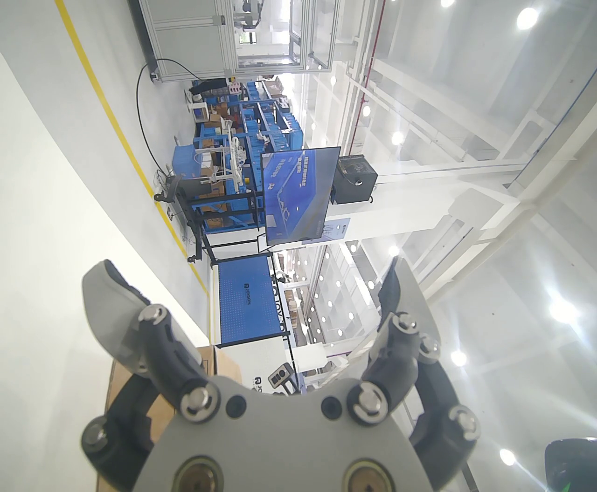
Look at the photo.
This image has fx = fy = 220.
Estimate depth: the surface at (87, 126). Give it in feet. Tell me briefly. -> That's 4 feet.
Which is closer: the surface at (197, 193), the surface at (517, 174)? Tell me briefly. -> Closer: the surface at (197, 193)
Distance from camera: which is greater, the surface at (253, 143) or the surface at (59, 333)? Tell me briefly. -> The surface at (253, 143) lies farther out.
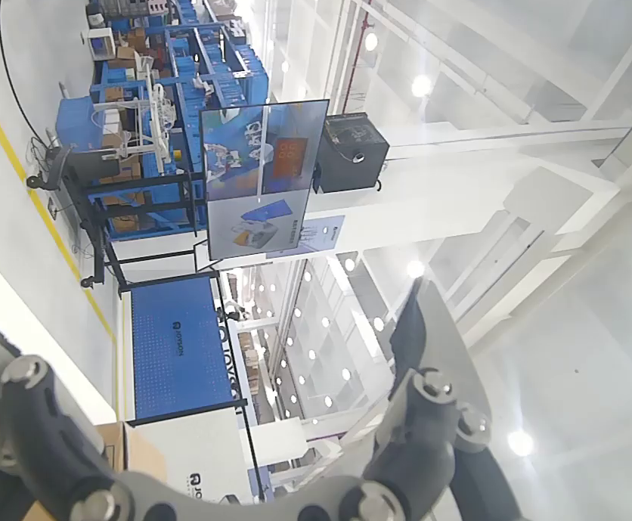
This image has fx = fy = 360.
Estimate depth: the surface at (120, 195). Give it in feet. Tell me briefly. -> That's 9 feet.
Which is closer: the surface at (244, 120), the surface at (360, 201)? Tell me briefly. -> Closer: the surface at (244, 120)
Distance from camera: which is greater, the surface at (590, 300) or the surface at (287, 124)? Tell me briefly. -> The surface at (590, 300) lies farther out.
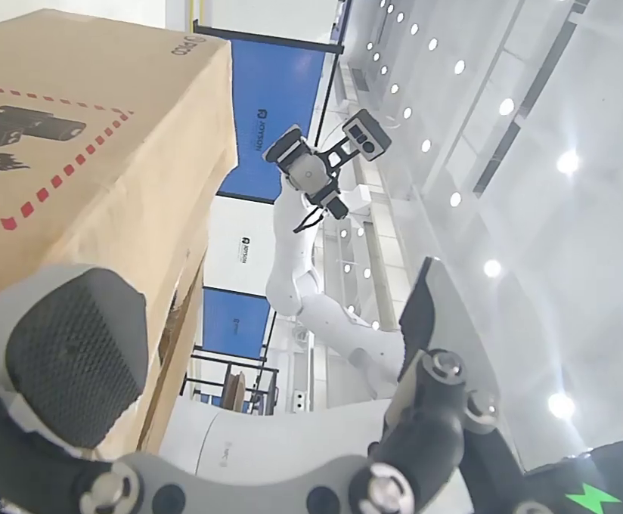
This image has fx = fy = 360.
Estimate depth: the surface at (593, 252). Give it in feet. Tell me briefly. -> That's 16 feet.
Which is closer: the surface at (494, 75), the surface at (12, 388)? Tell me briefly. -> Closer: the surface at (12, 388)
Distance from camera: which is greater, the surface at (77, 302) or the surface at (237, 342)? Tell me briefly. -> The surface at (237, 342) lies farther out.
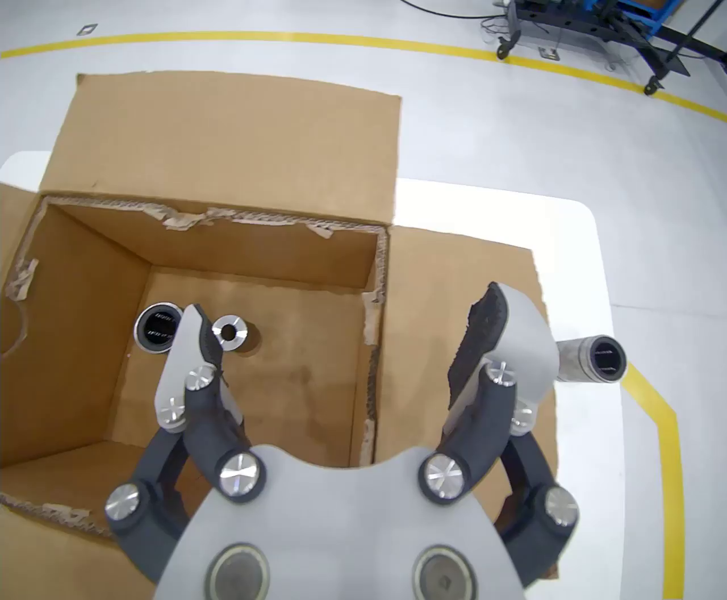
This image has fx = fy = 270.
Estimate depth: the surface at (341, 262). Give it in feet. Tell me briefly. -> That's 1 foot.
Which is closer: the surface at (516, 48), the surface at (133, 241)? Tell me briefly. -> Closer: the surface at (133, 241)
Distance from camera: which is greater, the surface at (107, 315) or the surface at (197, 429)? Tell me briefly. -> The surface at (107, 315) lies farther out.
